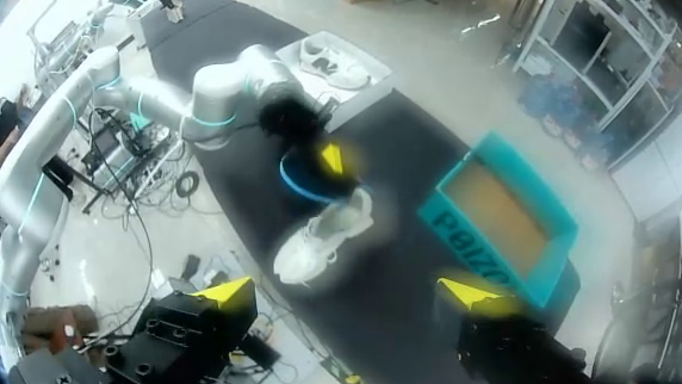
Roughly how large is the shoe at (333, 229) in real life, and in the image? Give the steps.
Physical span: about 28.0 cm
Edges: (280, 278), (370, 196)
Span in the image = sqrt((370 - 280)^2 + (278 - 196)^2) = 122 px
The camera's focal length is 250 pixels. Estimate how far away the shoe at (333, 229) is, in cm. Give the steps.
Distance = focal length * physical span / span in the image = 250 * 28.0 / 122 = 57.4 cm
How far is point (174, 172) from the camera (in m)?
1.535
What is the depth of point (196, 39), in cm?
103.5
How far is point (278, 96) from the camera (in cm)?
37.8
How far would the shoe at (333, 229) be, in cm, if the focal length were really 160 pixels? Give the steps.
Distance = focal length * physical span / span in the image = 160 * 28.0 / 122 = 36.7 cm
